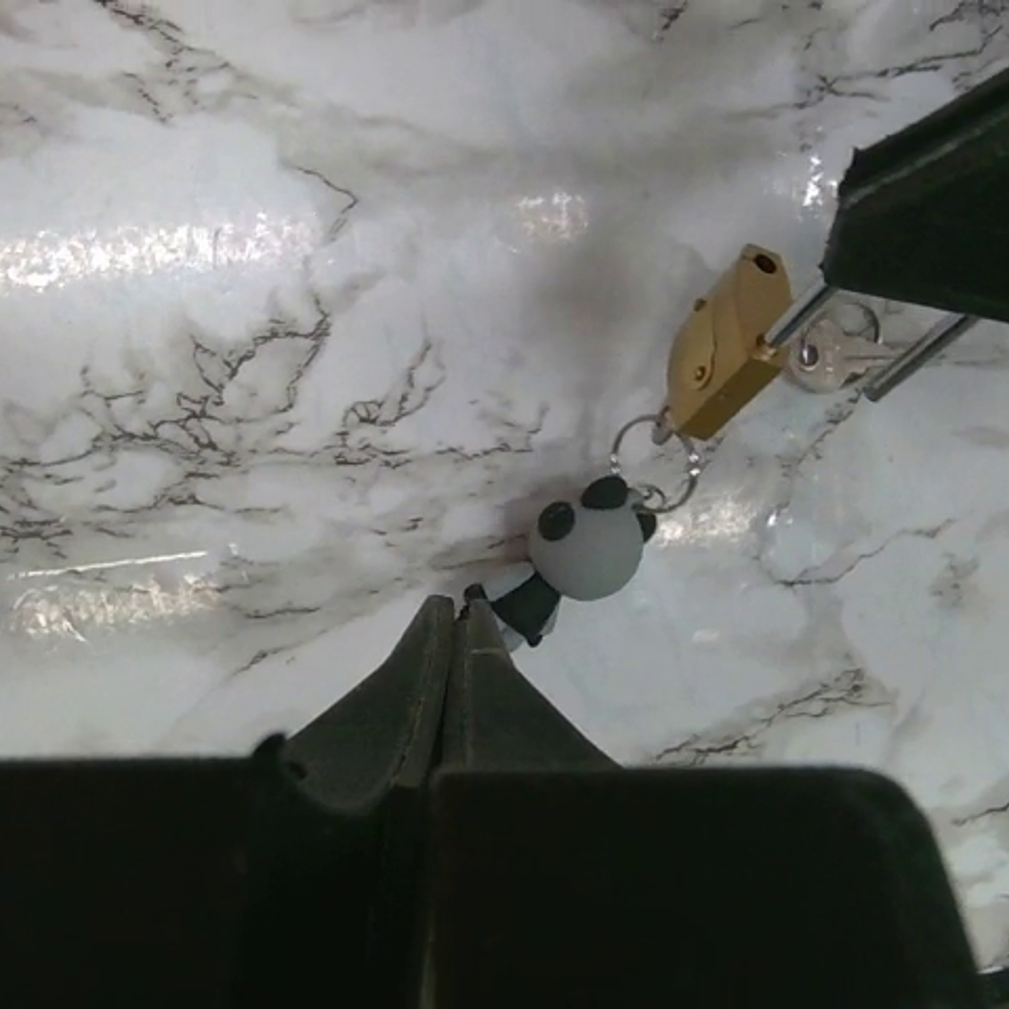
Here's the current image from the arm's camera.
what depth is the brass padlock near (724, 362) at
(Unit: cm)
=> 15 centimetres
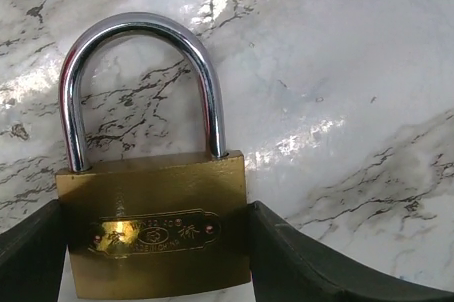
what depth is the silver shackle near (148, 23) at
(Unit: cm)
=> 13 centimetres
